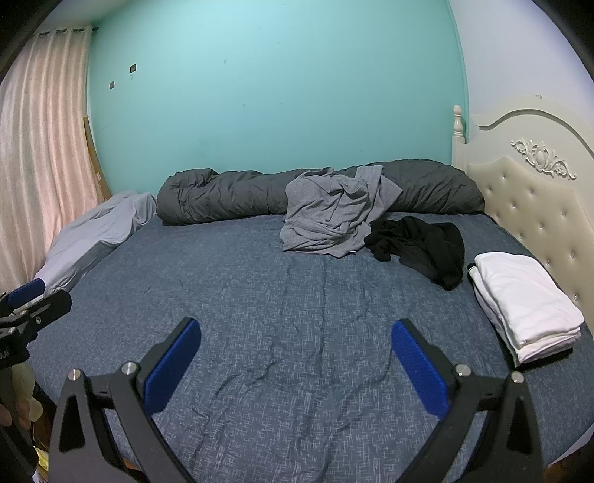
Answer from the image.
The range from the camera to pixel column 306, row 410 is 35.7 centimeters.
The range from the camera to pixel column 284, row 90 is 107.5 centimeters.
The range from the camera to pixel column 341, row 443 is 28.9 centimeters.
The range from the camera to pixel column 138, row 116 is 116.5 centimeters.
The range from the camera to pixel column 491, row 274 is 45.3 centimeters.
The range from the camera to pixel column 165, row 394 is 6.8 centimeters.
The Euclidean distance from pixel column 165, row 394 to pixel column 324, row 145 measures 137.7 centimeters.
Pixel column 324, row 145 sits 123.0 centimeters from the camera.
